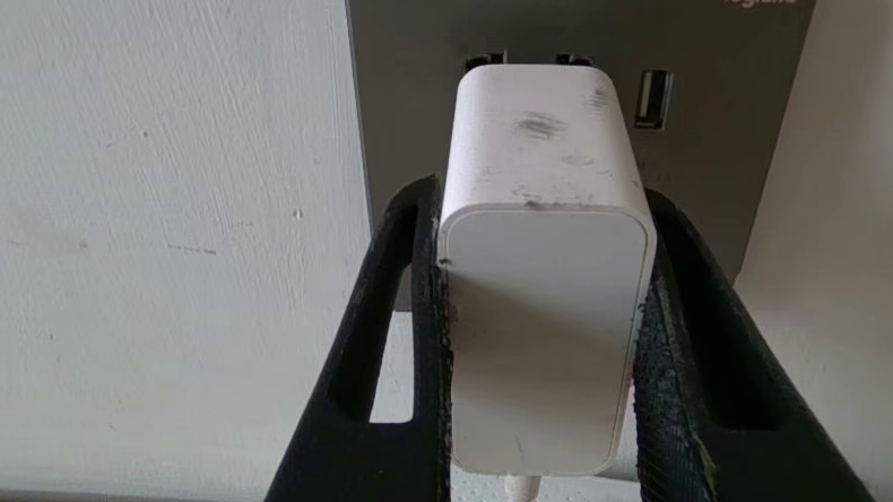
Prompt: If you stood behind the camera looking the way it points, which hand would be on the side of the socket: right or left?
Response: Right

Prompt: Suppose another picture is butted against this photo's right edge. Is the socket nearer that shared border than the opposite edge?
Response: Yes

Prompt: If a waterline drawn on the image rose steadily from its bottom edge, which of the socket or the adapter would it reach last?
Response: The socket

